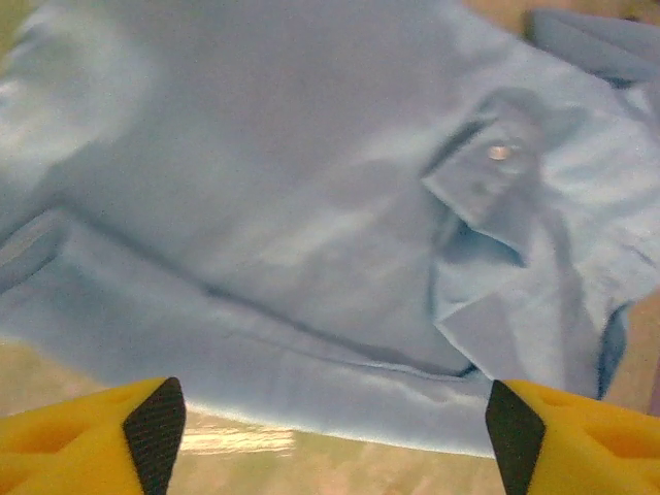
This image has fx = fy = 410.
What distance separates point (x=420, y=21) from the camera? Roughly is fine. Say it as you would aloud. three hundred twenty-eight millimetres
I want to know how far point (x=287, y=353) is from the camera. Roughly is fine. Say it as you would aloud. two hundred ninety-one millimetres
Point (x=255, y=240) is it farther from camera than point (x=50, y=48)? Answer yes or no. yes
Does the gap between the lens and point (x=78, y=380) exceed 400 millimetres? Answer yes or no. no
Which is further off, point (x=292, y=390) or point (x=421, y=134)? point (x=421, y=134)
